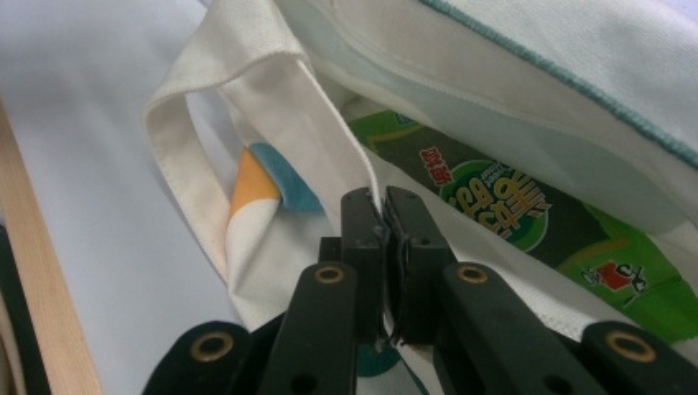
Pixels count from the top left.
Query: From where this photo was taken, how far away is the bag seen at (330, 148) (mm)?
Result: 126
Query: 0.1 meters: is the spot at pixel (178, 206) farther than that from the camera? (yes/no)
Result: Yes
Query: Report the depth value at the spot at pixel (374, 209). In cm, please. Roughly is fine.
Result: 9
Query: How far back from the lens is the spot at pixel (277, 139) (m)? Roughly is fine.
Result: 0.16
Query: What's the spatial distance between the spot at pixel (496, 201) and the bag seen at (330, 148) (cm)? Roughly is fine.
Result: 9
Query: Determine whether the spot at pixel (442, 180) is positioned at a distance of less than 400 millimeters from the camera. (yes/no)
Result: Yes
